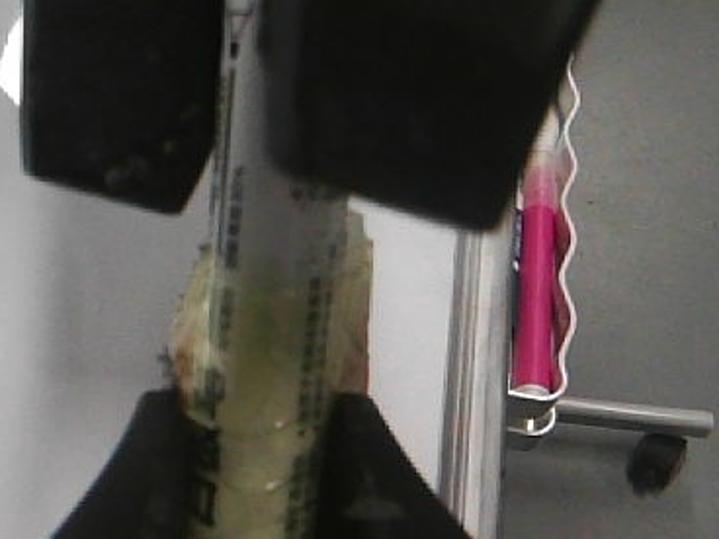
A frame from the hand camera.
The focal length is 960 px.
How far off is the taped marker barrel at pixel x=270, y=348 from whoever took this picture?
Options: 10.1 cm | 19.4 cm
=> 10.1 cm
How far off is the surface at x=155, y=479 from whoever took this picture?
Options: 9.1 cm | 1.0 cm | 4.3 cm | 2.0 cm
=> 9.1 cm
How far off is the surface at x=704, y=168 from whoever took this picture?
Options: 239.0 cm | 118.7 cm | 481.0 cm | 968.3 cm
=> 118.7 cm
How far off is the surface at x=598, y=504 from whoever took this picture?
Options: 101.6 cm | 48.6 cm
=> 101.6 cm
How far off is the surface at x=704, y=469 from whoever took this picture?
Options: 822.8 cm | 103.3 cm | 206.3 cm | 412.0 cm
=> 103.3 cm
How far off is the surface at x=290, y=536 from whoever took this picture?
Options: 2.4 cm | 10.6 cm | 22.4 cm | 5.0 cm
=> 10.6 cm
